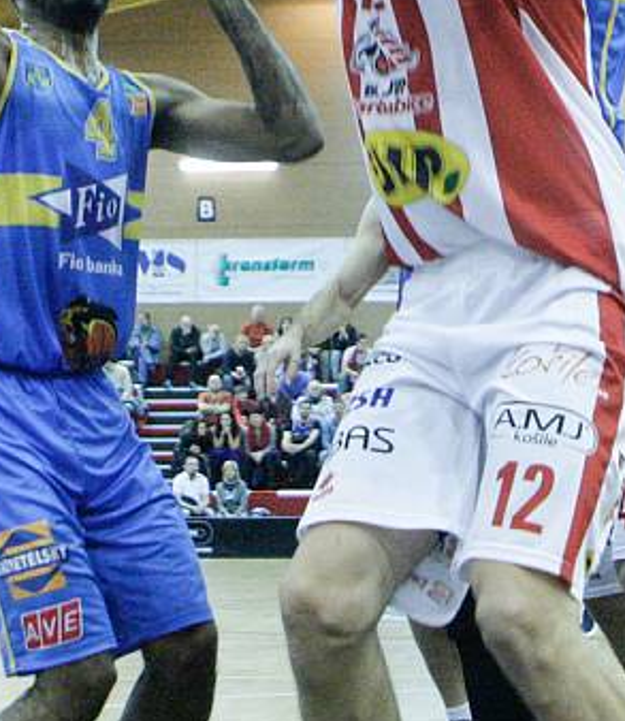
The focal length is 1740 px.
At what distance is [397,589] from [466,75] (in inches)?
35.9

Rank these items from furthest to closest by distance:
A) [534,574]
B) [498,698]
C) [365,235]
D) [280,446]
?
1. [280,446]
2. [365,235]
3. [498,698]
4. [534,574]

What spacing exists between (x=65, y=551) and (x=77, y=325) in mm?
529

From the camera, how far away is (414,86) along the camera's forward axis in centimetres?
302

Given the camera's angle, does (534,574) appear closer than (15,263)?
Yes

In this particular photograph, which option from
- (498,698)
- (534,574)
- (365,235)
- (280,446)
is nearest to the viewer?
(534,574)

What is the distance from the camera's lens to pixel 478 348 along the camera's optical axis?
9.77 ft

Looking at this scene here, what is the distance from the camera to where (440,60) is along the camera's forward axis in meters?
2.99

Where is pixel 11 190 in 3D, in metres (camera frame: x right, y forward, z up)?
(-0.68, 3.93, 0.38)

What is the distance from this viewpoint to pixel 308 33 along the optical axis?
97.2 feet

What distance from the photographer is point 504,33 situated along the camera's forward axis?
2965mm

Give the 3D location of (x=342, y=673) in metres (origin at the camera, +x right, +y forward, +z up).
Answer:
(0.05, 3.00, -0.53)

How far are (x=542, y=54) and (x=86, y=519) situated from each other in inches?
60.9

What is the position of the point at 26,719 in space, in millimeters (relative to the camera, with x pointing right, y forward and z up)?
(-588, 3693, -738)

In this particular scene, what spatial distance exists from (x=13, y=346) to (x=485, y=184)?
4.38ft

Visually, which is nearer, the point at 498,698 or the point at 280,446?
the point at 498,698

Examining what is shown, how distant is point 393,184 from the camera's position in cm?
308

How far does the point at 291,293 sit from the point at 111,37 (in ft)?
18.1

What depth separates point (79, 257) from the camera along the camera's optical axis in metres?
3.98

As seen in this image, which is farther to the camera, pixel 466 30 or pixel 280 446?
pixel 280 446

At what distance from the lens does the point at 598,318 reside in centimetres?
295

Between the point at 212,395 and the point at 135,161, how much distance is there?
18.5m

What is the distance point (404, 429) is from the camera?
301 cm
